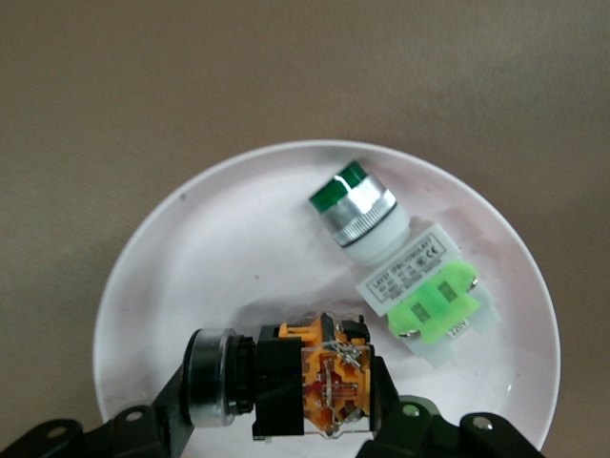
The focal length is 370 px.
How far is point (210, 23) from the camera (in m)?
0.147
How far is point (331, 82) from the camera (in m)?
0.149
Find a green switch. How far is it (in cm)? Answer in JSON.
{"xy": [400, 258], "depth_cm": 12.9}
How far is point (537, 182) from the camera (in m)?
0.152
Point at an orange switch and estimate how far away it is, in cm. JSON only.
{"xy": [294, 386], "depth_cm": 12.7}
